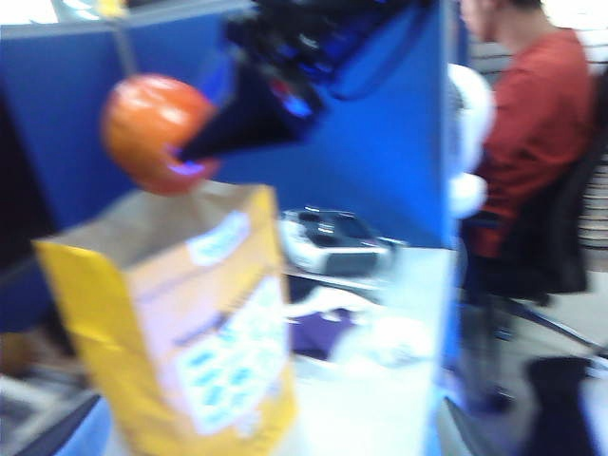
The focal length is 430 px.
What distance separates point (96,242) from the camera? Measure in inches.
13.3 inches

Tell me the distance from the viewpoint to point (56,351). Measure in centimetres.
61.9 centimetres

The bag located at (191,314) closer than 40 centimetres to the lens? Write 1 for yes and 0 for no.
1

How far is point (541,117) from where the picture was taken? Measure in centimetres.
104.5 centimetres

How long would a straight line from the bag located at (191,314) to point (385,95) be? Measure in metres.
0.539 metres

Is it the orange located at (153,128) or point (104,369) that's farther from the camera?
point (104,369)

